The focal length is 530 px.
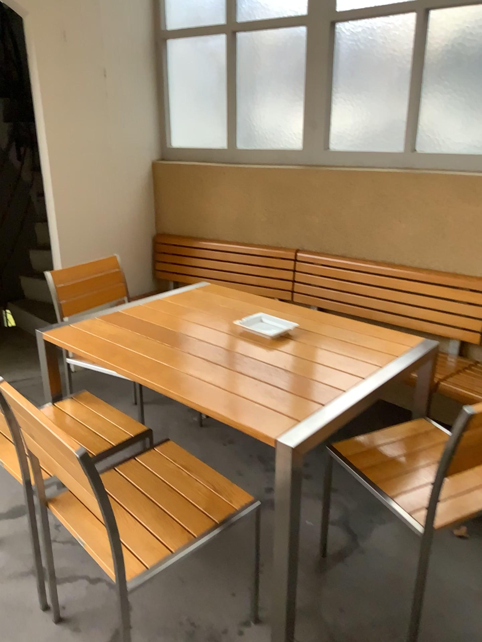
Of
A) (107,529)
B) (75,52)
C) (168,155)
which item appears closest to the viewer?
(107,529)

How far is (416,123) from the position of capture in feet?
8.84

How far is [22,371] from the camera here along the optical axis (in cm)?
332

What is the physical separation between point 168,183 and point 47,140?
0.83 m

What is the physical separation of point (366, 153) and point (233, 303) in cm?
123

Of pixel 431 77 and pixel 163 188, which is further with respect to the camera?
pixel 163 188

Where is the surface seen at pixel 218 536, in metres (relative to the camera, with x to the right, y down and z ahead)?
(-0.08, 0.82, 1.97)

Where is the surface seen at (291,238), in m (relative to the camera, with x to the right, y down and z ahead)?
(0.30, -0.45, 3.16)

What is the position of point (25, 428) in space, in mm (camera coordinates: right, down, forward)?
(-533, 285, 1323)

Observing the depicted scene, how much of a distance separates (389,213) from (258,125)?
1.01 metres

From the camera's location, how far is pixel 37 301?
4148 mm

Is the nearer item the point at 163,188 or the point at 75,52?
the point at 75,52

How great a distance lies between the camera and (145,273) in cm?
370

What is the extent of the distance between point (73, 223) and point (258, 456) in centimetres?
173

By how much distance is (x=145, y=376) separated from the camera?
5.40 feet

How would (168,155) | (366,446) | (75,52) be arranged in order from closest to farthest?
(366,446) → (75,52) → (168,155)

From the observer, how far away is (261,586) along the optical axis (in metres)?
1.75

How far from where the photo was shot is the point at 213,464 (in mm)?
2395

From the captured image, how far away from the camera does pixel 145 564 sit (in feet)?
4.26

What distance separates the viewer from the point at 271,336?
6.35 ft

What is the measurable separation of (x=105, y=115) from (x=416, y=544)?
9.05 ft

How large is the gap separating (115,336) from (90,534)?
2.39 ft
